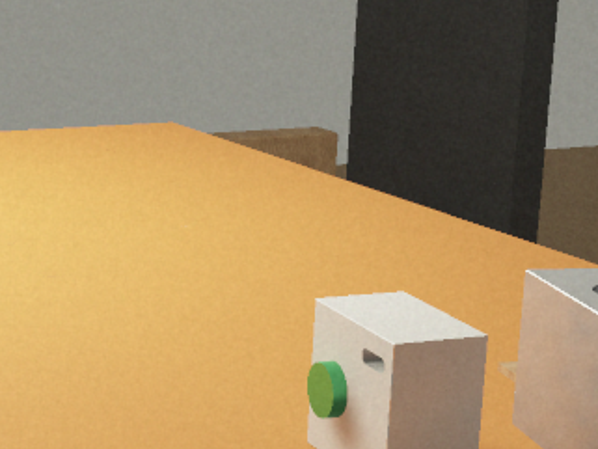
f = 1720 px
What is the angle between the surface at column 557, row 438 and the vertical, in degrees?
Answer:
0
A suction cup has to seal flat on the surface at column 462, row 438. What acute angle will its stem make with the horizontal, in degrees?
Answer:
0
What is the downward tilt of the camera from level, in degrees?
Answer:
13
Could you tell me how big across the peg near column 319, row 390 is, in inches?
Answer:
1
